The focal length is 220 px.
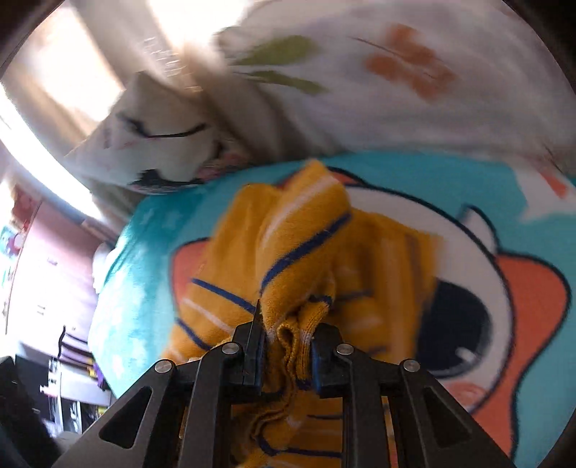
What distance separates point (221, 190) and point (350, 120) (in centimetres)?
23.3

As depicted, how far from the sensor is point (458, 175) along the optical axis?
17.2 cm

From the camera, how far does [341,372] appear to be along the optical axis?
66 millimetres

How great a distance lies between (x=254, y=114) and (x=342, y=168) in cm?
17.4

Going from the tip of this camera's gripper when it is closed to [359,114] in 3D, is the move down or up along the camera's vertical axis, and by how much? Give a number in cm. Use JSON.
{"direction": "up", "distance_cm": 18.9}

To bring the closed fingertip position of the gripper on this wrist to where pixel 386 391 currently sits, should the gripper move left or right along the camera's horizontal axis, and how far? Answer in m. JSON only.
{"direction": "right", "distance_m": 0.035}

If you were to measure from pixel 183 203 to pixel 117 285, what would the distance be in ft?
0.887

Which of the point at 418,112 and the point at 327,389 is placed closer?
the point at 327,389

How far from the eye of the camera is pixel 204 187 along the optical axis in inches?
15.41

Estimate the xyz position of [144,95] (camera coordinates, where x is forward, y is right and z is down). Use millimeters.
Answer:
(174, -163, -179)

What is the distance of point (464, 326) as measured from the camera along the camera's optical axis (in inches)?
4.78

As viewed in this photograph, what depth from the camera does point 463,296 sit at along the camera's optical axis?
131 mm

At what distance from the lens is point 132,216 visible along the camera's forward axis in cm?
56.0

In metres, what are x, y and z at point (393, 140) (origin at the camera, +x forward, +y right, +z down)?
(0.224, 0.133, -0.131)

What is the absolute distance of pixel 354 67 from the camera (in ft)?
0.487

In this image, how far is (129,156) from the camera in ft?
0.887

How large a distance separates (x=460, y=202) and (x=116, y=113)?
0.419 meters

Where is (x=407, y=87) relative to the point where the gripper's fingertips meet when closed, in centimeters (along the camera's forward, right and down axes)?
(1.7, 11.7, -19.1)

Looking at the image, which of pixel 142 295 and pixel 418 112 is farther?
pixel 142 295

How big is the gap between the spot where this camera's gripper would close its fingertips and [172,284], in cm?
25.1

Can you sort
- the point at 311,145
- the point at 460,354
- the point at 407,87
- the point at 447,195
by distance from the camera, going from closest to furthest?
the point at 460,354, the point at 407,87, the point at 447,195, the point at 311,145

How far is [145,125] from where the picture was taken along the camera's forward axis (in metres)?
0.217

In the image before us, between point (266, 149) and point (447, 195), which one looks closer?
point (447, 195)

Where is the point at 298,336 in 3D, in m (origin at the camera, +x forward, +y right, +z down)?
(0.084, 0.006, 0.035)

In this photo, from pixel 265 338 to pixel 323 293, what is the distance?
0.034 m

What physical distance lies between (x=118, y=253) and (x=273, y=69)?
0.570 meters

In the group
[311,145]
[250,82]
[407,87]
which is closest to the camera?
[407,87]
